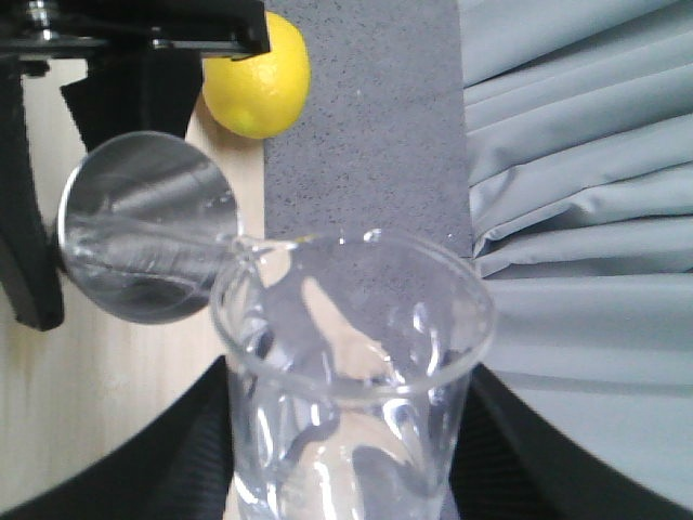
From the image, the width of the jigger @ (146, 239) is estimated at 4.4 cm.
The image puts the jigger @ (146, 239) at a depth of 14.3 cm.
